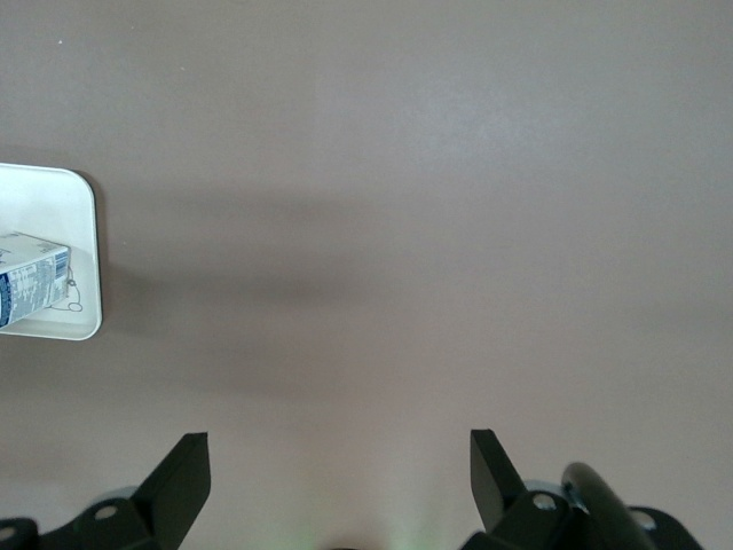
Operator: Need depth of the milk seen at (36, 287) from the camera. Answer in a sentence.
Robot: The distance from the camera to the milk seen at (36, 287) is 50.0 centimeters.
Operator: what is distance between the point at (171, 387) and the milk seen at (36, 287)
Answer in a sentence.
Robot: The milk seen at (36, 287) lies at a distance from the point at (171, 387) of about 20.4 centimeters.
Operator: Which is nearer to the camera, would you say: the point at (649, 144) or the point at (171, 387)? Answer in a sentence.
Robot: When the point at (649, 144) and the point at (171, 387) are compared by distance to the camera, the closer is the point at (649, 144).
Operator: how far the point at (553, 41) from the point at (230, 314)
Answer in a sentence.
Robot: The real-world distance between the point at (553, 41) and the point at (230, 314) is approximately 49.5 centimeters.
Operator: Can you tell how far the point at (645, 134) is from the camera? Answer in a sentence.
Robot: The camera is separated from the point at (645, 134) by 50.1 centimeters.
